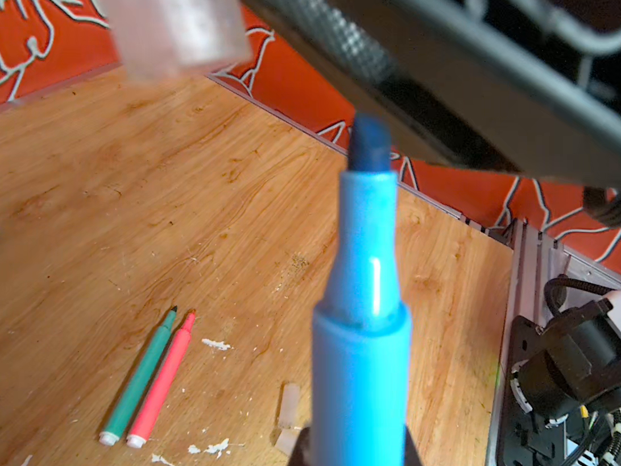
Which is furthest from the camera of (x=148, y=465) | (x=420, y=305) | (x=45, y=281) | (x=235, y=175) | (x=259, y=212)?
(x=235, y=175)

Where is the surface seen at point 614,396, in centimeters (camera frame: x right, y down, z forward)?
(27.9, 14.0, 32.7)

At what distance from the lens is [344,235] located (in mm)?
56

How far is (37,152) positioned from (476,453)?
1.997 feet

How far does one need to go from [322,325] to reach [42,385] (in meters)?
0.386

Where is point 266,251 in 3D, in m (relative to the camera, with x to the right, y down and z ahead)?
(-0.052, 0.020, 0.490)

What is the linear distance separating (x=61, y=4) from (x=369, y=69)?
27.03 inches

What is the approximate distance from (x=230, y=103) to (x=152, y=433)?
1.626 feet

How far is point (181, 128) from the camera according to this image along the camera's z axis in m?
0.603

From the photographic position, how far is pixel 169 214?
494 mm

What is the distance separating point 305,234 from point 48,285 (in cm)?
28.3

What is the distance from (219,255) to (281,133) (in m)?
0.263

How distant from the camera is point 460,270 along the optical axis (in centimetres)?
54.2

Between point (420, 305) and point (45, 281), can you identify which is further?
point (420, 305)

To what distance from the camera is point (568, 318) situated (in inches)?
13.91

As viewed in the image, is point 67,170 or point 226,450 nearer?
point 226,450

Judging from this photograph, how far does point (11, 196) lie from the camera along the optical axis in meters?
0.461

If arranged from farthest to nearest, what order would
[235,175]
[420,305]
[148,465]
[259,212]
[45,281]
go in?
[235,175] → [259,212] → [420,305] → [45,281] → [148,465]

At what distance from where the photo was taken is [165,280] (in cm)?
43.5

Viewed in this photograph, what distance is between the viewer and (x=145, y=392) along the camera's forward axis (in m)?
0.359

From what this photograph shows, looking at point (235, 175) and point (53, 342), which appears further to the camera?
point (235, 175)

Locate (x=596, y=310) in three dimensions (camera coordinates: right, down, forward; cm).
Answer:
(26.7, 6.7, 33.4)

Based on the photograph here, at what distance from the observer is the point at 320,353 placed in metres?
0.059
